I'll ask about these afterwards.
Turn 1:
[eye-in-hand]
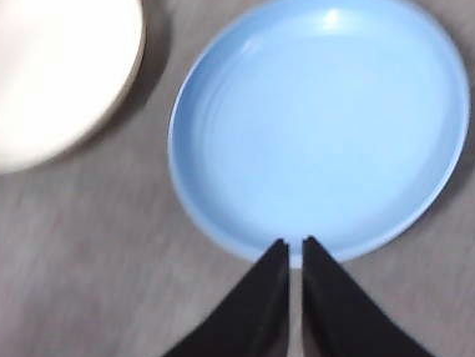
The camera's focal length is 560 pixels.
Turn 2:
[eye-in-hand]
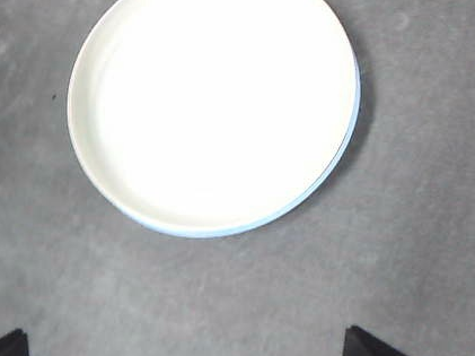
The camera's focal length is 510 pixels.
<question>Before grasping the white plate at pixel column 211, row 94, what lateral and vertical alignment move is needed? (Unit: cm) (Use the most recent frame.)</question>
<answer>right by 1.9 cm, up by 2.3 cm</answer>
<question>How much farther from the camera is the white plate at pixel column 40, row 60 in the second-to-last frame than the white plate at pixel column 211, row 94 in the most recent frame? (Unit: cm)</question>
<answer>10.2 cm</answer>
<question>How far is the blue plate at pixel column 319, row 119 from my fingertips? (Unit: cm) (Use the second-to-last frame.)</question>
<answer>approximately 26.2 cm</answer>
